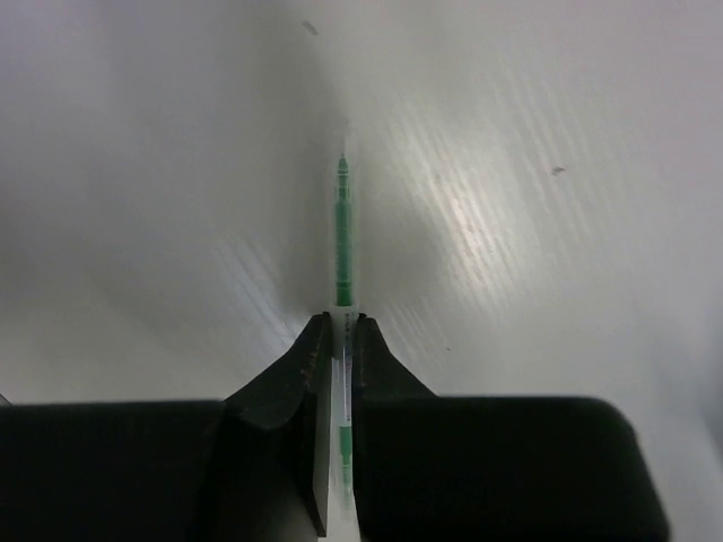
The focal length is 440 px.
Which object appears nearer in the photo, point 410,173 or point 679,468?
point 410,173

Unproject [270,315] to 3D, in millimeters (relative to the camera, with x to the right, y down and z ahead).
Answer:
(-33, 15, 152)

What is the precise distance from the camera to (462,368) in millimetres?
167

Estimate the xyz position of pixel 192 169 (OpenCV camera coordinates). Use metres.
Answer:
(-0.052, -0.031, 0.132)

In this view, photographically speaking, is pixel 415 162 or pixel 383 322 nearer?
pixel 415 162

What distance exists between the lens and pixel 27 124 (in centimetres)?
12.4

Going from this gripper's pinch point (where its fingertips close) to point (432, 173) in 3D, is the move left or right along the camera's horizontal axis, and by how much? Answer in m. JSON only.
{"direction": "right", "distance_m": 0.027}

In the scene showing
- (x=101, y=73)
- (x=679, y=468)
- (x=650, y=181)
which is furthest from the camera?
(x=679, y=468)

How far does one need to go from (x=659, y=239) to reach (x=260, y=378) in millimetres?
140

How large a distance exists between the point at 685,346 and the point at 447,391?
9.4 centimetres

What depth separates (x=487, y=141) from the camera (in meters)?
0.14

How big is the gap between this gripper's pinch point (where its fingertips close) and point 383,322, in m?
0.01

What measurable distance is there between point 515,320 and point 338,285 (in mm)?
66

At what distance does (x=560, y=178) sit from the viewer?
14.1 centimetres

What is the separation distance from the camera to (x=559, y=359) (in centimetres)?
16.8

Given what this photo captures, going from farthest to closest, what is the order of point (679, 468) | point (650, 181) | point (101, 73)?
1. point (679, 468)
2. point (650, 181)
3. point (101, 73)

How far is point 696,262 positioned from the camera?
15.5 centimetres

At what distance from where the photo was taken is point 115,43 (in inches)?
4.64

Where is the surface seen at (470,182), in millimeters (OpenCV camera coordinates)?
(33, -28, 139)

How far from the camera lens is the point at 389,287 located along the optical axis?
15.2 centimetres

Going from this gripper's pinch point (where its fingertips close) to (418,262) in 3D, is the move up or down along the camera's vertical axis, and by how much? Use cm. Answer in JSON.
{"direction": "up", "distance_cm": 2.2}

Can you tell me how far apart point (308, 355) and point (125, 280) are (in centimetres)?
7.7

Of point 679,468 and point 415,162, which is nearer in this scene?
point 415,162

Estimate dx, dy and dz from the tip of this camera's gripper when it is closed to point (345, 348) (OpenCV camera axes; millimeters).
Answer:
(-1, 8, 6)

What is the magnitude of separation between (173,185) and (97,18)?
0.151 feet

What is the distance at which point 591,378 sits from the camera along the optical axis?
173 millimetres

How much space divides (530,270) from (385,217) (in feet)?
0.18
